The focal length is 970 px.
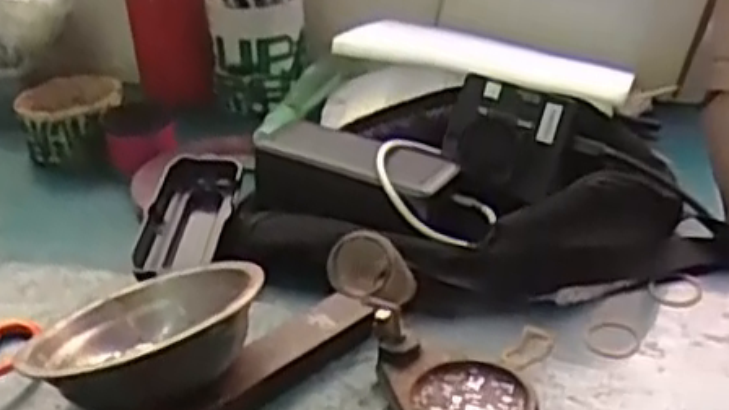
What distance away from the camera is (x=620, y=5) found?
2.656 feet

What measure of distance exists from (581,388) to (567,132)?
7.46 inches

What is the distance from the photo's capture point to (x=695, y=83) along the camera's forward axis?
75.9 cm

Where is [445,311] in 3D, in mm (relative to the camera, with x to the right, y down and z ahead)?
(47, 62, 569)

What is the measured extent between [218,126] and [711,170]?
40.3 centimetres

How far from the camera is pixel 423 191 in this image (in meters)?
0.590

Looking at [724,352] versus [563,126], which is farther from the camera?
[563,126]

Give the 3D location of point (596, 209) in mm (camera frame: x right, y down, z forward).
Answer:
(136, 2, 574)

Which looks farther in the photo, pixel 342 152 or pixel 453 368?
pixel 342 152

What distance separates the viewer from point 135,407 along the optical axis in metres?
0.480

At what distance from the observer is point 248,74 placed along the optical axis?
79.5 cm

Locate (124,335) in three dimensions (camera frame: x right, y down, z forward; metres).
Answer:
(-0.132, 0.072, 0.536)

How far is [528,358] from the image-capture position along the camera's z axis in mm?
530

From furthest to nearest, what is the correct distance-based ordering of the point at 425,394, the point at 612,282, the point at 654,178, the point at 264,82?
1. the point at 264,82
2. the point at 654,178
3. the point at 612,282
4. the point at 425,394

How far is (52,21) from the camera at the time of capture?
82.1cm

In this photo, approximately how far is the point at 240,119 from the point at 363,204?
25.2cm

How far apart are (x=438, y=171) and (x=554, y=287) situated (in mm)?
102

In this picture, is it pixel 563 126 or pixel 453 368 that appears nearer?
pixel 453 368

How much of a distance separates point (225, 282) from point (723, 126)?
437mm

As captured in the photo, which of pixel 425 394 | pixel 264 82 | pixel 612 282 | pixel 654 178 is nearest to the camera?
pixel 425 394

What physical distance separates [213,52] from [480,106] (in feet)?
0.852

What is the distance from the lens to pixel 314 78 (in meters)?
0.805

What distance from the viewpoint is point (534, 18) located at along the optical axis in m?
0.850
